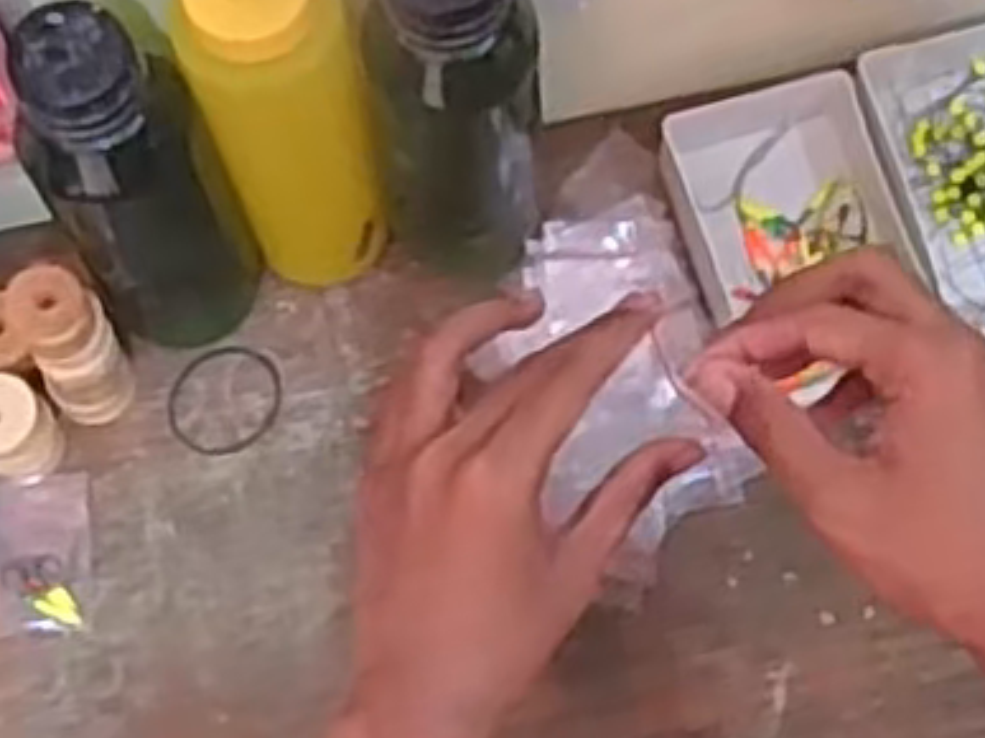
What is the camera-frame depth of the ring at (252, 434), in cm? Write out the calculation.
Edge pixels: (166, 400), (284, 400)
Actual size parallel to the image plane ≈ 5.0 cm
Size in pixels = 284 - 166 = 118 px
Focal length ≈ 1600 px
Distance from the camera = focal length * actual size / size in pixels = 1600 * 5.0 / 118 = 67.8 cm
